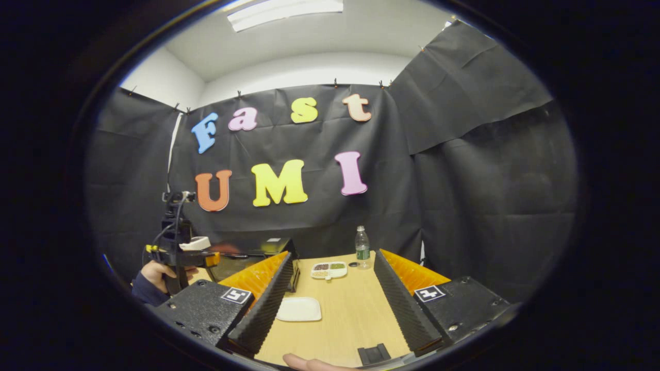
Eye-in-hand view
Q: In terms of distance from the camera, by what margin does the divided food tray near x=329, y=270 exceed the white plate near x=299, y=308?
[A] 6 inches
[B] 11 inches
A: [B] 11 inches
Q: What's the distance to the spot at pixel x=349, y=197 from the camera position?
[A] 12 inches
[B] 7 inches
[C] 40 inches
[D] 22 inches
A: [C] 40 inches
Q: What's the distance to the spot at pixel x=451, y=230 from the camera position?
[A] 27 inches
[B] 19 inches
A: [A] 27 inches
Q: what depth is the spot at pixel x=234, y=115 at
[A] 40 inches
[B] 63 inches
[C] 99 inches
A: [A] 40 inches
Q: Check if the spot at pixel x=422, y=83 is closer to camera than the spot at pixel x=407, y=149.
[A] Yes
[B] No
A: [A] Yes
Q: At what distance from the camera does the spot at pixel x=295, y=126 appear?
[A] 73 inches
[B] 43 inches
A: [B] 43 inches
